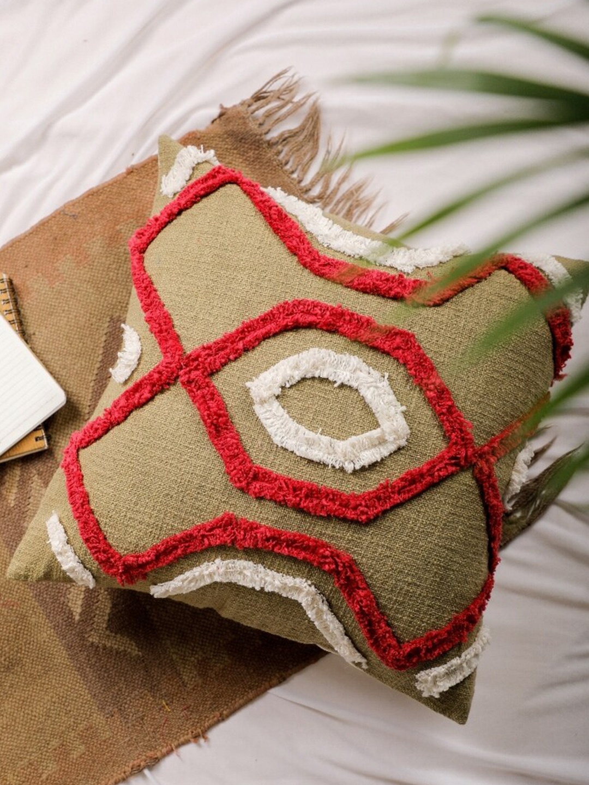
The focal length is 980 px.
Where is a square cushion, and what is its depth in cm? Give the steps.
Location: (303, 433)
Edge pixels: (134, 236), (487, 636)
Apparent span = sqrt((487 - 134)^2 + (636 - 236)^2) = 533 px
Physical span: about 48.0 cm
Distance = focal length * physical span / apparent span = 980 * 48.0 / 533 = 88.3 cm
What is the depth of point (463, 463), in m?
0.865
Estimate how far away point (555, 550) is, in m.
1.090
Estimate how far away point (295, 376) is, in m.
0.872
